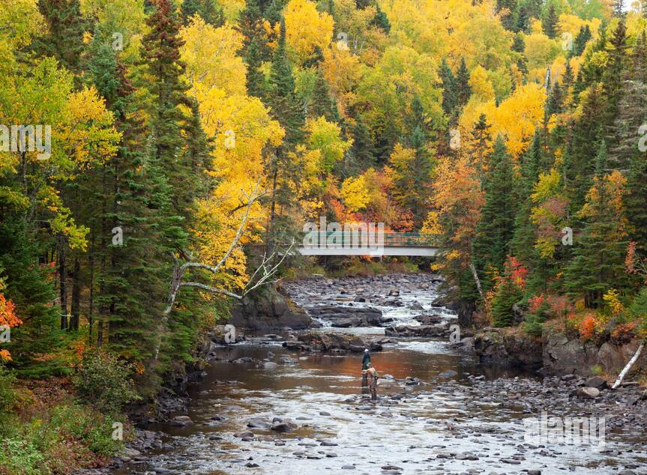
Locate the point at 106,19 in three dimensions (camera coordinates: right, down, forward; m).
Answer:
(-14.68, -14.69, 63.27)

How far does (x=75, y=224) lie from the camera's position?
36356 mm

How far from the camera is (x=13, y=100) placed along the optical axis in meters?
33.4

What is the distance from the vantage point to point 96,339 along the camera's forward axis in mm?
35856

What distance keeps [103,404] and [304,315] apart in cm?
3545

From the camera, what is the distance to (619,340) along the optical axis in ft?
153

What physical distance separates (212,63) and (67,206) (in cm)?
2337

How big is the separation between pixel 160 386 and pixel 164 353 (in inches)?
55.0

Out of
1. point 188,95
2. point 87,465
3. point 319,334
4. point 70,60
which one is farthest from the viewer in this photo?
point 319,334

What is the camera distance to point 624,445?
33.1m

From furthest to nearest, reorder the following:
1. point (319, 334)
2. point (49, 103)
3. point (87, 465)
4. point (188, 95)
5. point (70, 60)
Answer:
point (319, 334) > point (188, 95) > point (70, 60) > point (49, 103) > point (87, 465)

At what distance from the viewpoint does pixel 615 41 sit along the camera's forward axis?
6432 cm

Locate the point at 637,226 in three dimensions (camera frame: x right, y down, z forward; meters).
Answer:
(16.87, -0.58, 49.27)

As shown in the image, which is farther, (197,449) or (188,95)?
(188,95)

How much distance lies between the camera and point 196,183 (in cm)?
4191

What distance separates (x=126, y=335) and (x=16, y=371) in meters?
5.08

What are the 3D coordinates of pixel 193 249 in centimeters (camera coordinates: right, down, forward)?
(-588, 53, 4174)

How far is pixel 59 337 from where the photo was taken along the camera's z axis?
32943 mm

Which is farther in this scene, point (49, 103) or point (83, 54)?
point (83, 54)

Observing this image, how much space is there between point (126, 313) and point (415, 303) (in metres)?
46.8

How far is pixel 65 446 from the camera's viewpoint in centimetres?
2847

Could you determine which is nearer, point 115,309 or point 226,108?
point 115,309

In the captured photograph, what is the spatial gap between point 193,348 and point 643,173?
25277mm
